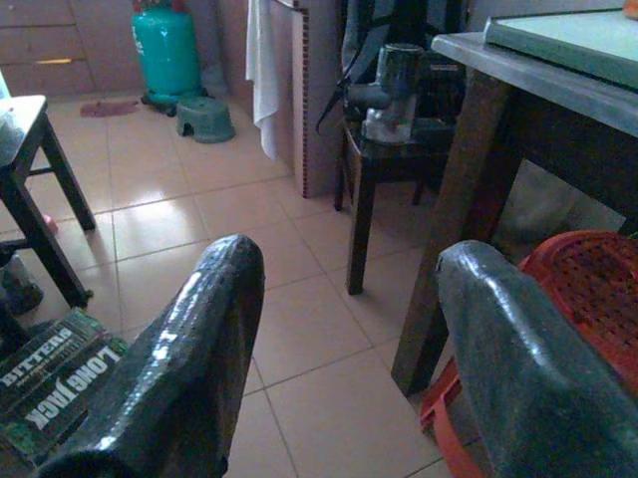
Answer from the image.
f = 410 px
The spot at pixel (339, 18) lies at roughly 39.6 in from the camera.
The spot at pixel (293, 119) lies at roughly 47.8 in from the camera.
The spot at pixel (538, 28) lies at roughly 16.4 in from the camera.
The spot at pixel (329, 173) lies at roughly 49.9 in from the camera.
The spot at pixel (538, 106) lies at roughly 15.4 in from the camera.
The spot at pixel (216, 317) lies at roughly 2.7 in from the camera.
